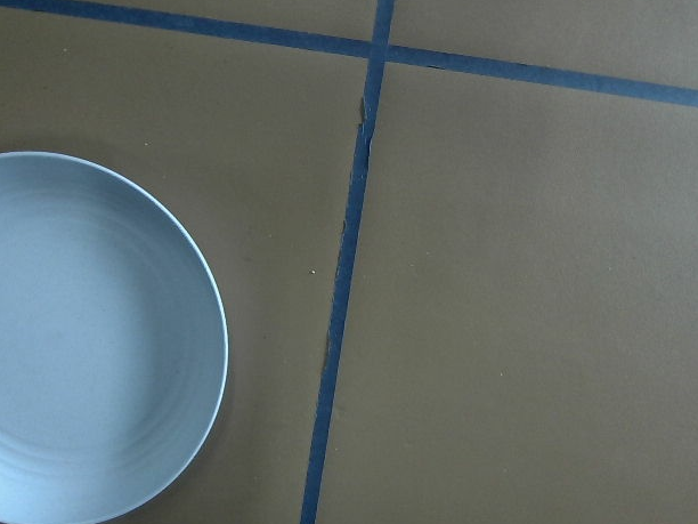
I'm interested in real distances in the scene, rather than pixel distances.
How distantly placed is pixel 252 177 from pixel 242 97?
1.93 inches

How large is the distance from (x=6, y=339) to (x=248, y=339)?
0.151 metres

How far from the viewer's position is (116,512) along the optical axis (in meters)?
0.321

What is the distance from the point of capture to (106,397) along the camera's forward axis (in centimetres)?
33.5

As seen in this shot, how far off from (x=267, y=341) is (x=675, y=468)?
0.919 ft

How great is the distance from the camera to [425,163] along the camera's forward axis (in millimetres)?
329

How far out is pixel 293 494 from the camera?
34.7 cm

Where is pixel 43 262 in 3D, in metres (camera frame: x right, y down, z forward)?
(-0.189, 0.000, 0.326)

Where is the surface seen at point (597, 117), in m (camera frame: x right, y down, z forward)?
(0.153, -0.089, 0.327)

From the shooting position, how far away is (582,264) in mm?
334

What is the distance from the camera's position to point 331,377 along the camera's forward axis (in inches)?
13.39

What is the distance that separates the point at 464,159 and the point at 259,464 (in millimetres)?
236

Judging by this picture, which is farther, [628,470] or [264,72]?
[628,470]

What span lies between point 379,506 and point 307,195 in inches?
8.20

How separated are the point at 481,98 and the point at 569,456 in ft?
0.775

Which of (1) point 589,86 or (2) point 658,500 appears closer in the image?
(1) point 589,86

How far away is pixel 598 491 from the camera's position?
13.64 inches

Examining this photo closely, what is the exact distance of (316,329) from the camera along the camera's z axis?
0.338 m

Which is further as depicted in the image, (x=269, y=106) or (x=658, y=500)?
(x=658, y=500)

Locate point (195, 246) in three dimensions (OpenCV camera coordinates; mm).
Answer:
(-92, -10, 314)

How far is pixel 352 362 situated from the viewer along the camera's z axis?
1.114 feet
